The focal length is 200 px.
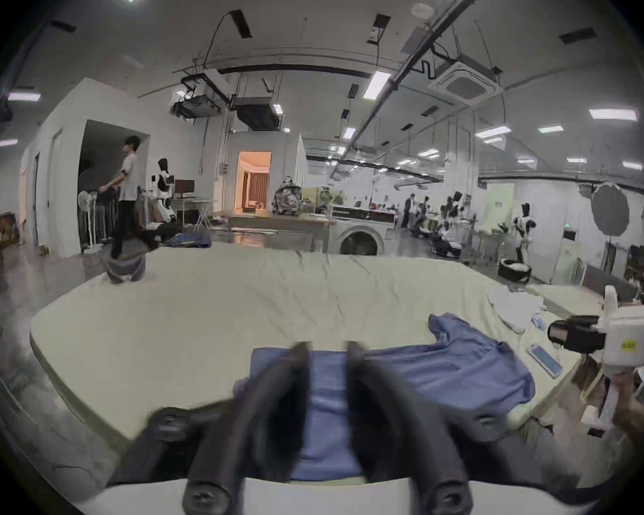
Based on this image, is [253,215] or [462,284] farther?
[253,215]

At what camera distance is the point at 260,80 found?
5.231 metres

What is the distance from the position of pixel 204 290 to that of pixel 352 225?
1354 mm

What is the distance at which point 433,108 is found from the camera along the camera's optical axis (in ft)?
18.729

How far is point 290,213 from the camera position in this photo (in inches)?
63.60

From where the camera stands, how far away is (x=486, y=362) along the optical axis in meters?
0.332

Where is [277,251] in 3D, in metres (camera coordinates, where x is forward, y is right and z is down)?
(1.157, -0.260, -0.034)

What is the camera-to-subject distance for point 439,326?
0.501 meters

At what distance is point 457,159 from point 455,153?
266 mm

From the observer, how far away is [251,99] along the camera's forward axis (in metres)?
4.085

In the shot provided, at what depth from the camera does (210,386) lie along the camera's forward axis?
279 millimetres

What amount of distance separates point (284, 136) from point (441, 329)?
6.839 metres

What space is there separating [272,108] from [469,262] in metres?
6.246

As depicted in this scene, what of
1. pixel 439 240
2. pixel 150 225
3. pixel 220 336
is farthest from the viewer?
pixel 439 240

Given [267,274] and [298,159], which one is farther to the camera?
[298,159]

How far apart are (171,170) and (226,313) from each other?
573.0cm

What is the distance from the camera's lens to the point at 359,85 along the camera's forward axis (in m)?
5.297

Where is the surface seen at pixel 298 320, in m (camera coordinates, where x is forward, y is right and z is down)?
(0.522, -0.064, 0.166)

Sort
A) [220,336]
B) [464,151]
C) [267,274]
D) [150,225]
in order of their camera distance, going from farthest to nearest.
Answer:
[464,151] → [150,225] → [267,274] → [220,336]

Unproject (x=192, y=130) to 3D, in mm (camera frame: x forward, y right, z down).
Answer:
(4534, -3917, -3818)

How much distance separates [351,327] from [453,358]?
0.276 meters

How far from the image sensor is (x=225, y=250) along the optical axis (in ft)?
3.369

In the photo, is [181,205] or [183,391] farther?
[181,205]
